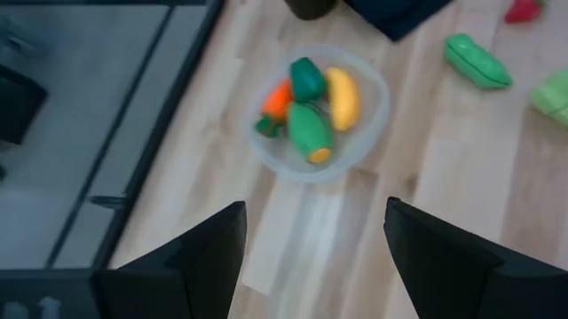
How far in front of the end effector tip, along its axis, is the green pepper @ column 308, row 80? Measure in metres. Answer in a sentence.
Only counting the approach direction, the green pepper @ column 308, row 80 is forward of the fingertip plane by 0.283 metres.

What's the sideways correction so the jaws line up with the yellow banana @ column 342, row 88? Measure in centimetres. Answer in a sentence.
The horizontal offset in the image from the tool tip to the yellow banana @ column 342, row 88 is 5.9 centimetres right.

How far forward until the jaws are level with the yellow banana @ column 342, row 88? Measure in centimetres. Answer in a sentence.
Depth-wise, along the approach, the yellow banana @ column 342, row 88 lies in front of the fingers by 28.2 centimetres.

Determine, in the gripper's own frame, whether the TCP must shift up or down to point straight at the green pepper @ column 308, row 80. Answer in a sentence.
In the gripper's own frame, pointing straight at the green pepper @ column 308, row 80 requires the gripper to move up.

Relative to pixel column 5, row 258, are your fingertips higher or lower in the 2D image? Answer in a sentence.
In the 2D image, the fingertips appear higher than pixel column 5, row 258.

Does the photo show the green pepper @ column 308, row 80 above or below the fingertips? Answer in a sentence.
The green pepper @ column 308, row 80 appears above the fingertips in the photo.

